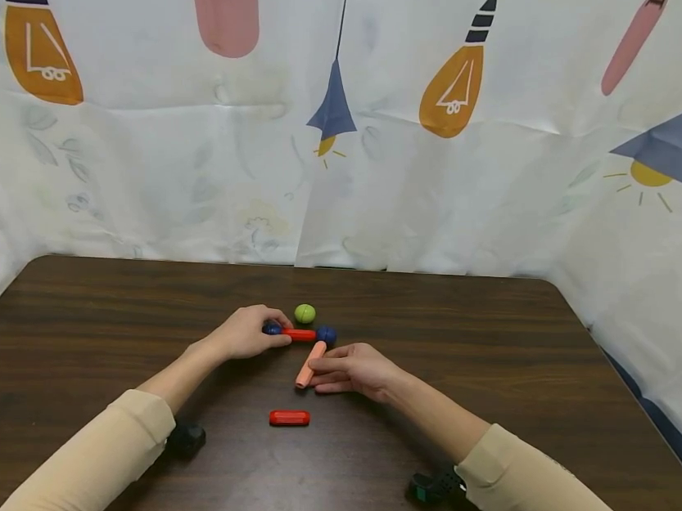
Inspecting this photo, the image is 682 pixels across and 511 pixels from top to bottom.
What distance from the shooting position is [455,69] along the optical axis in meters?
0.483

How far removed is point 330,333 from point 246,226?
0.871 feet

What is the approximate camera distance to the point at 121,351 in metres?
0.529

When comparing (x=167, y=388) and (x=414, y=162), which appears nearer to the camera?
(x=167, y=388)

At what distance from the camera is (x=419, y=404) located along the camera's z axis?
0.452m

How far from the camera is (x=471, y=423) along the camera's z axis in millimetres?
425

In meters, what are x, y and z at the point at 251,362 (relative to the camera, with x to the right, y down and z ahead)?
(-0.136, 0.181, 0.560)

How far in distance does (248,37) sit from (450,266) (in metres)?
0.550

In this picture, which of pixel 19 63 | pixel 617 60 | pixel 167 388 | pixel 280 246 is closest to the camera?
pixel 167 388

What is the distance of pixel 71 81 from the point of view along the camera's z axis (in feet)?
1.540

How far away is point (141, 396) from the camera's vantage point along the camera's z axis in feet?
1.212

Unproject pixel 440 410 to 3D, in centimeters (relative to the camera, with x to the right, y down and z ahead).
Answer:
(11.2, 19.7, 43.9)

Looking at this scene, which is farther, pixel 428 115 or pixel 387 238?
pixel 387 238

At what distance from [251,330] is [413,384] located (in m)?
0.217

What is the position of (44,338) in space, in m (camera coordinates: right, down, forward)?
(-0.445, 0.138, 0.526)

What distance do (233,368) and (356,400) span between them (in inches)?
7.31

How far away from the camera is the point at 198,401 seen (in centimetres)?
49.3

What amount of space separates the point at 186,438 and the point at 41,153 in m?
0.503

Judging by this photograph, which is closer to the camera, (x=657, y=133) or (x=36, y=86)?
(x=36, y=86)

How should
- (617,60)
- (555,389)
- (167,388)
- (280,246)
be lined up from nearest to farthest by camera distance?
1. (167,388)
2. (617,60)
3. (555,389)
4. (280,246)

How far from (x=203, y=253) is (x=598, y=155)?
0.693 m

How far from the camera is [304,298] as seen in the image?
2.202 ft

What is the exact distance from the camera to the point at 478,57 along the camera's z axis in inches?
19.65
